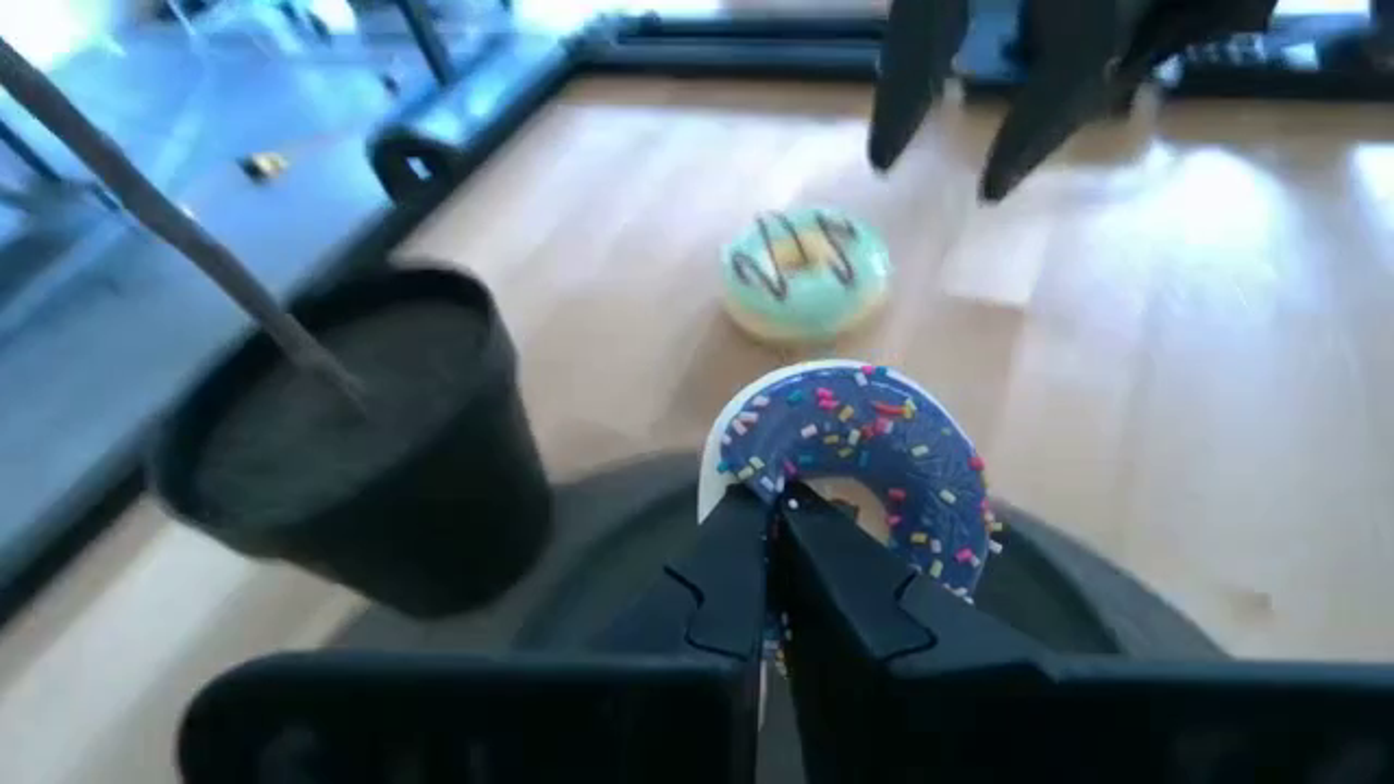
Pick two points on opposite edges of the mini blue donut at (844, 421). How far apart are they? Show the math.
Real span ≈ 4.1 cm
Opposite edges: (749, 396), (989, 514)
Span in the image = sqrt((989 - 749)^2 + (514 - 396)^2) = 267 px
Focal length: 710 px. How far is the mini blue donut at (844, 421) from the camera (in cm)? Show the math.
Distance from the camera = focal length * real span / span in the image = 710 * 4.1 / 267 = 10.9 cm
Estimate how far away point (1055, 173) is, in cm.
38.8
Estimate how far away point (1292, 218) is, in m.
0.333
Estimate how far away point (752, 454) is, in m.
0.105
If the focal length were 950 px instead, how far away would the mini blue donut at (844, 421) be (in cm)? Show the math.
Distance from the camera = focal length * real span / span in the image = 950 * 4.1 / 267 = 14.6 cm
